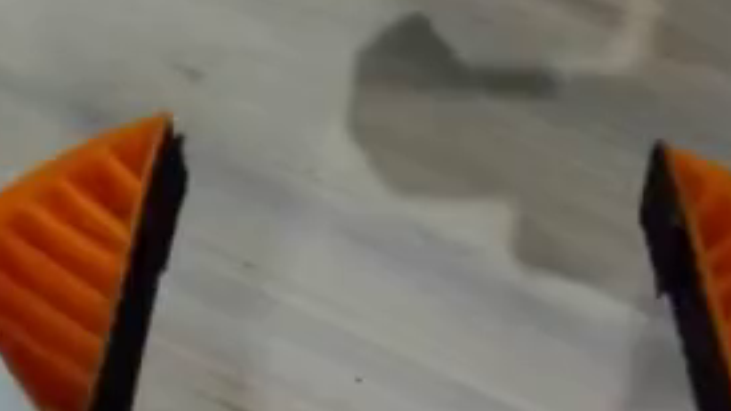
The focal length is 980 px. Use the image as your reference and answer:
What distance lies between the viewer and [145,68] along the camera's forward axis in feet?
1.198

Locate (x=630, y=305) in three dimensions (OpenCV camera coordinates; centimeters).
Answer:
(9.5, 3.5, 34.7)

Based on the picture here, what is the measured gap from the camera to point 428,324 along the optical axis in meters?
0.367

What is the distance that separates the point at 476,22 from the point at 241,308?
0.468 ft

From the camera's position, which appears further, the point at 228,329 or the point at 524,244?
the point at 228,329

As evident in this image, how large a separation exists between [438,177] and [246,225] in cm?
7.6

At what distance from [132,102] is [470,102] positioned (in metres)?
0.128

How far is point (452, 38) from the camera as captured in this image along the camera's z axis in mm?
336

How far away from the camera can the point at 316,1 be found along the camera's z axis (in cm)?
34.3

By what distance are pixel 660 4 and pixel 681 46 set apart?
0.016 metres

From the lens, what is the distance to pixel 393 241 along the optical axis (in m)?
0.362

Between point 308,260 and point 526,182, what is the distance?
0.088m

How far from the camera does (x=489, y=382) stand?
36.8 centimetres

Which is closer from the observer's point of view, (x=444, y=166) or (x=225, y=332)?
(x=444, y=166)

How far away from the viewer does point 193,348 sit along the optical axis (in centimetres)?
39.3

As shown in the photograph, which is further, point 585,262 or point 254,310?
point 254,310

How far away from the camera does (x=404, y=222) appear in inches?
14.12

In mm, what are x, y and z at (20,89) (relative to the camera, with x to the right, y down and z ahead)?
(-132, -45, 379)

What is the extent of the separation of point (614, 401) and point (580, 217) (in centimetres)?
7.1

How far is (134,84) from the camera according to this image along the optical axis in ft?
1.208

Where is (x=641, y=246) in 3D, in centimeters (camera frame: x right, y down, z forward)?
(9.7, 1.4, 34.1)
